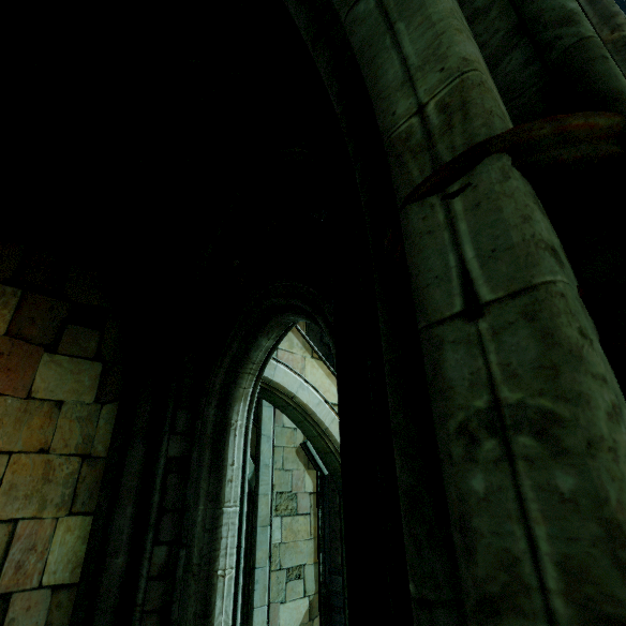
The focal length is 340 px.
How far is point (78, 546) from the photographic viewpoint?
14.3 ft

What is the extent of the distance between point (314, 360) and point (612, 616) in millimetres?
7147

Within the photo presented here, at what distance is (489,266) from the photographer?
27.4 inches

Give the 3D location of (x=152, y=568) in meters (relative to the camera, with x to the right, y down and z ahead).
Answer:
(-2.06, 3.30, 4.28)

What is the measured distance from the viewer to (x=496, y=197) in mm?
732

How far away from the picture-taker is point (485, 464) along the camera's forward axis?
0.59 meters

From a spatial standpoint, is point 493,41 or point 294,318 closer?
point 493,41

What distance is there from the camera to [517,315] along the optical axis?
0.63 meters

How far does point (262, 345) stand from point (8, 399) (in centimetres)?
339

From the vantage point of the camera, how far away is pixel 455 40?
36.6 inches

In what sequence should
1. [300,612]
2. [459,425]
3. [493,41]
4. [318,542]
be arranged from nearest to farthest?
[459,425]
[493,41]
[300,612]
[318,542]

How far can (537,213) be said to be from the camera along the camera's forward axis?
0.69 meters

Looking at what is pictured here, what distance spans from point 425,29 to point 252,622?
1164 cm

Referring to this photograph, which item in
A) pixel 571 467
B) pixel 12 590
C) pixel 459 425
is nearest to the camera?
pixel 571 467

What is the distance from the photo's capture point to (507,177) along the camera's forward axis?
0.74 meters

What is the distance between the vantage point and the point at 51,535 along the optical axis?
4.24 metres

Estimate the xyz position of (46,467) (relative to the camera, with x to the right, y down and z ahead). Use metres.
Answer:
(-3.53, 2.06, 4.45)

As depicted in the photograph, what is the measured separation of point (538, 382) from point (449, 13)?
1004 mm

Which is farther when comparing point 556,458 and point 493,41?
point 493,41

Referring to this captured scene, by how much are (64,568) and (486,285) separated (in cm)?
594

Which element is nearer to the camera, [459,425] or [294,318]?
[459,425]

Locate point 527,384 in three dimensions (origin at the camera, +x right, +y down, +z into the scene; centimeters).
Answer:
(36, 12, 58)

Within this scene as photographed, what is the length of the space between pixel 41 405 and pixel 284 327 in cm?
351
